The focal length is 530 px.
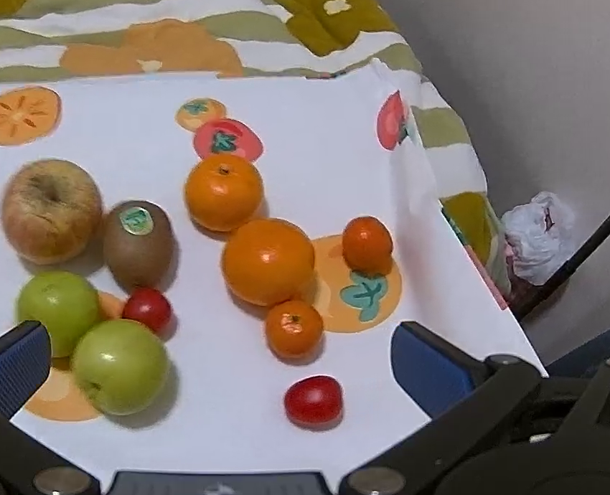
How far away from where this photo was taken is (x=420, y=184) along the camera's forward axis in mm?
398

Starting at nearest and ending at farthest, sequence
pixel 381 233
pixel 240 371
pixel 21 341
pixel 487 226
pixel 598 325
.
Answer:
1. pixel 21 341
2. pixel 240 371
3. pixel 381 233
4. pixel 487 226
5. pixel 598 325

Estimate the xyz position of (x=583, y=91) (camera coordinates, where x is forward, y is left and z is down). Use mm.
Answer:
(765, -464, -238)

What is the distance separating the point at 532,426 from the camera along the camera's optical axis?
0.086 m

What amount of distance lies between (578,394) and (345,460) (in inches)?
9.82

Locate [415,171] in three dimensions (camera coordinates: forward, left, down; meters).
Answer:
(0.413, -0.088, -0.058)

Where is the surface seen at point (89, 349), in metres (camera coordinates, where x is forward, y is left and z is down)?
(0.276, 0.117, 0.058)

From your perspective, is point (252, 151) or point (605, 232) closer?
point (252, 151)

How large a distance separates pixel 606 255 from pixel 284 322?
0.654m

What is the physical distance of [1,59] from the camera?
0.738 metres

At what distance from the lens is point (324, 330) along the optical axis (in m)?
0.364

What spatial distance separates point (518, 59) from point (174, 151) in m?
0.745

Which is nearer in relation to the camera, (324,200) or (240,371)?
(240,371)

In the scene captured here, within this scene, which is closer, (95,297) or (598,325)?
(95,297)

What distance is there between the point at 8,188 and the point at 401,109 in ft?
1.118

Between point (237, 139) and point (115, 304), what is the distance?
0.191m

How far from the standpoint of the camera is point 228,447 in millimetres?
303

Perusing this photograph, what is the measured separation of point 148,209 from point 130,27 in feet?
2.016

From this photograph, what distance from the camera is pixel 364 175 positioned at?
0.459 metres

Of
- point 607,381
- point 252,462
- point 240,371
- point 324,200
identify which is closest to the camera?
point 607,381

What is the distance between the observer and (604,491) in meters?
0.054

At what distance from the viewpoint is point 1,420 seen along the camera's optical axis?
6.7 cm

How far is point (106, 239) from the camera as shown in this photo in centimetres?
33.9
